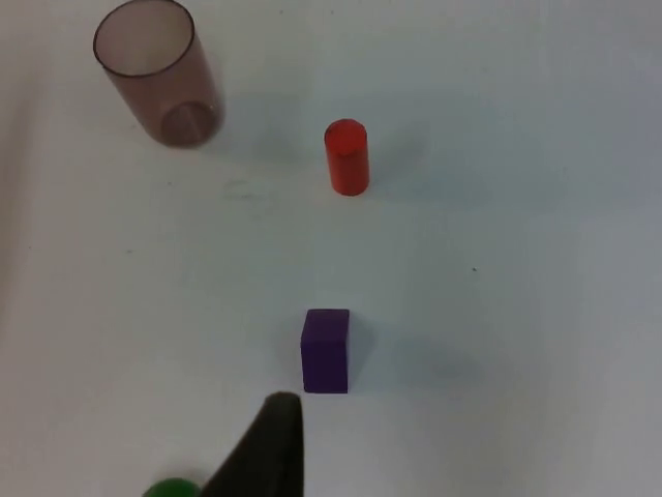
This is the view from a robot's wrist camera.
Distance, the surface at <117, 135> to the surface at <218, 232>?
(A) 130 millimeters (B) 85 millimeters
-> (A) 130 millimeters
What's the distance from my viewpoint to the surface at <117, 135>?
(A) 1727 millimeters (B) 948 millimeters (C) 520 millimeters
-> (C) 520 millimeters
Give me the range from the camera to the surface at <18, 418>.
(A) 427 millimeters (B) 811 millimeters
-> (A) 427 millimeters
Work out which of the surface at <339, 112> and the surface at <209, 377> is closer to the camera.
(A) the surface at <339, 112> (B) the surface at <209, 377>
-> (B) the surface at <209, 377>
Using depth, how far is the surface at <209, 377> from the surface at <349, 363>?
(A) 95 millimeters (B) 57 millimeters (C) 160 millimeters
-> (A) 95 millimeters
